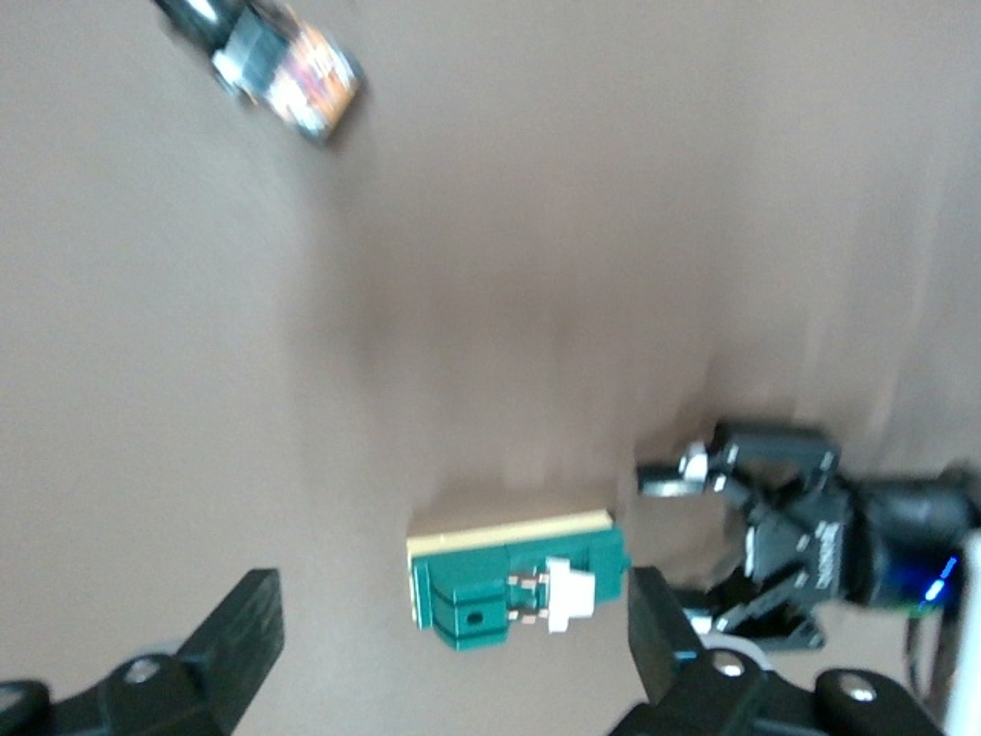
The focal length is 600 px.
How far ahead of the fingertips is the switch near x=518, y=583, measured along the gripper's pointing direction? 0.144 metres.
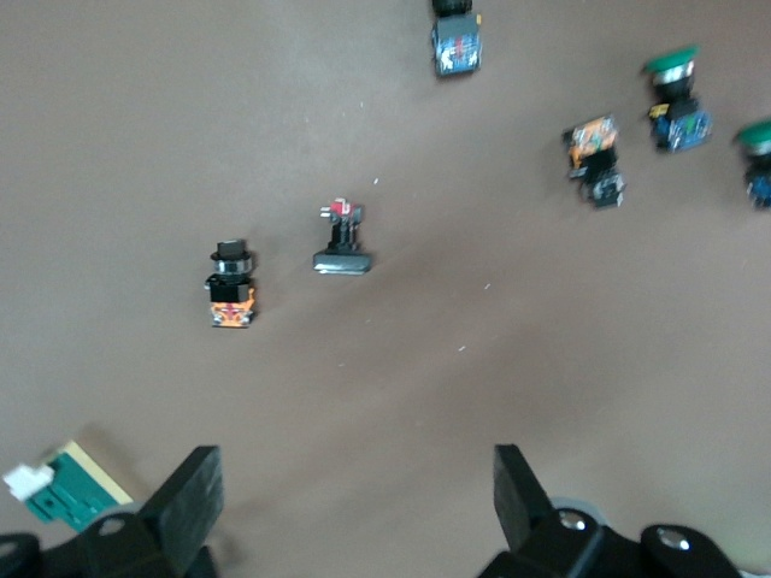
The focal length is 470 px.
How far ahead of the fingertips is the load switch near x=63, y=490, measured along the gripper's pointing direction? 0.263 metres.
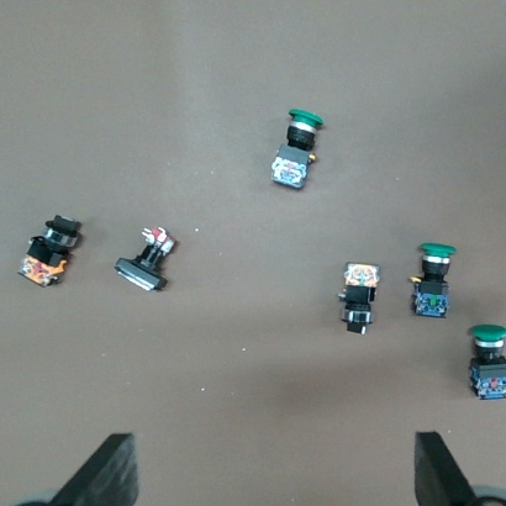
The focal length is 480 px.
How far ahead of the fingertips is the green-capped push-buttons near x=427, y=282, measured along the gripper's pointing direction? 0.348 metres.
